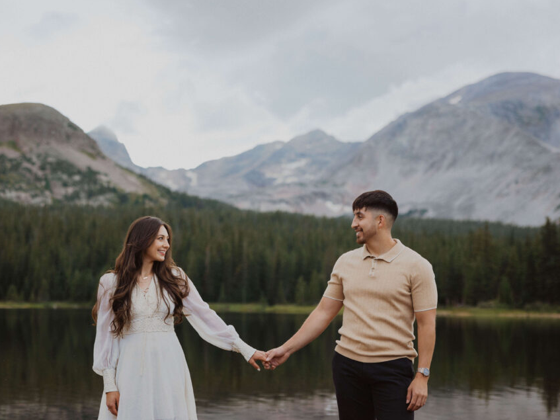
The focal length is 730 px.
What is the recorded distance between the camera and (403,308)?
6.82m

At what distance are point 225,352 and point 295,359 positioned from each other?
6.21m

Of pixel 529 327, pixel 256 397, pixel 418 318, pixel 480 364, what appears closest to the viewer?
pixel 418 318

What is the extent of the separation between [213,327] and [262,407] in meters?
16.6

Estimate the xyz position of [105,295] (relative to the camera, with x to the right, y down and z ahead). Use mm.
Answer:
(-1751, 863, 7296)

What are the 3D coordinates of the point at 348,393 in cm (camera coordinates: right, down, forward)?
(64, 173, 695)

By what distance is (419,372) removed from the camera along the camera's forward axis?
665cm

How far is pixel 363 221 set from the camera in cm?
700

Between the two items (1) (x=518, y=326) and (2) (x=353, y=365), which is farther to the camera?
(1) (x=518, y=326)

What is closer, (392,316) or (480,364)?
(392,316)

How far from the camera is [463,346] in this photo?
48.1 meters

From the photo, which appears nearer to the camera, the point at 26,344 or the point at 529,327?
the point at 26,344

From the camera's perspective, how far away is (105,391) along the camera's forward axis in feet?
23.6

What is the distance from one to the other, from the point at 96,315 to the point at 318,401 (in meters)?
18.7

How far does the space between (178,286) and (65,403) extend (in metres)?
17.8

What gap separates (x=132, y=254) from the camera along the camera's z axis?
24.0 ft

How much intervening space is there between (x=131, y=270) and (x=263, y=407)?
1746 centimetres

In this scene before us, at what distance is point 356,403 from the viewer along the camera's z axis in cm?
692

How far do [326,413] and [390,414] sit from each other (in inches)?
661

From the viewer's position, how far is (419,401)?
664cm

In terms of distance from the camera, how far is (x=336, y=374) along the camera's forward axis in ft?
23.2

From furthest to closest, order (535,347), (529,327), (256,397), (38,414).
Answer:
(529,327) → (535,347) → (256,397) → (38,414)

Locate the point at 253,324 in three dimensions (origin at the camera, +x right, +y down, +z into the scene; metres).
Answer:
(-2.41, 10.42, 66.62)
